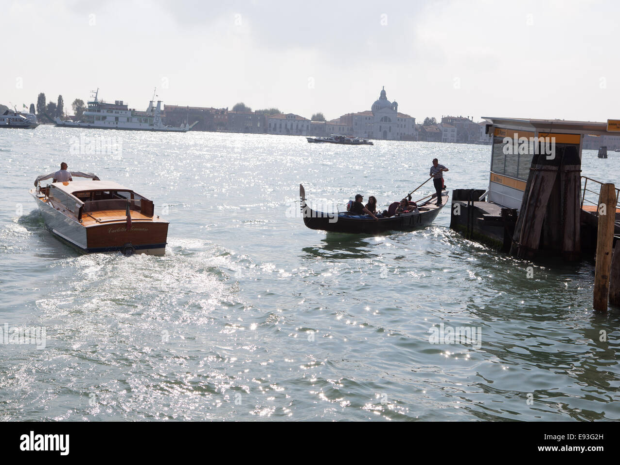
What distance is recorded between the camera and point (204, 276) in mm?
11928

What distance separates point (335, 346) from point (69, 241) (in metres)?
8.24

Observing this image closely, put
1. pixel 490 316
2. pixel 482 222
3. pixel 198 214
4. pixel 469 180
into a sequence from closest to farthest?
pixel 490 316 < pixel 482 222 < pixel 198 214 < pixel 469 180

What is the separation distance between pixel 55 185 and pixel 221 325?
892cm

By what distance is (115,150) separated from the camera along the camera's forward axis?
72884 mm

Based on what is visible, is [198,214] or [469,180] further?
[469,180]

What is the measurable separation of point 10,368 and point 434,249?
1234cm

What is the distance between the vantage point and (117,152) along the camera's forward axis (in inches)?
2702

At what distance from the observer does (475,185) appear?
44.2 metres

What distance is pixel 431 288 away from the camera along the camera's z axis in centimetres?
1223

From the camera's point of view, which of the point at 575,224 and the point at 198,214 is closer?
the point at 575,224

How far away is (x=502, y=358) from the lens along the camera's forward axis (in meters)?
8.02

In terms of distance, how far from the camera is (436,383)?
7120mm

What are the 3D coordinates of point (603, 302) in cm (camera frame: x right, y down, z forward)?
(519, 124, 1035)

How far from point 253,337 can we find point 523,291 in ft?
20.6

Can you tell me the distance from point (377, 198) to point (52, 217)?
69.5 feet

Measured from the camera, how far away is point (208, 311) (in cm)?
955

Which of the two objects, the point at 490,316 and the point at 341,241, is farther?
the point at 341,241

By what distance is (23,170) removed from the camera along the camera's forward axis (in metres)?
37.0

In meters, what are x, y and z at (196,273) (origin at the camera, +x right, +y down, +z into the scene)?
(-2.35, 0.85, 12.09)

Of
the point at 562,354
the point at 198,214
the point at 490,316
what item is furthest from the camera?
the point at 198,214

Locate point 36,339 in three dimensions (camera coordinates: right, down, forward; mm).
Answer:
(-3651, 1430, 7819)
